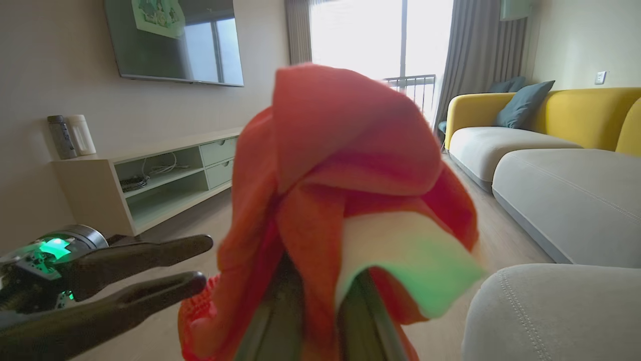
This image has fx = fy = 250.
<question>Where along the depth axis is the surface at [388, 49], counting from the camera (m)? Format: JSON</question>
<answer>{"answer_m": 3.48}</answer>
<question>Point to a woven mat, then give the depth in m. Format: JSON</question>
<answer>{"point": null, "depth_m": null}</answer>
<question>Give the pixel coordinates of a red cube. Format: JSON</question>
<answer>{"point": null}</answer>
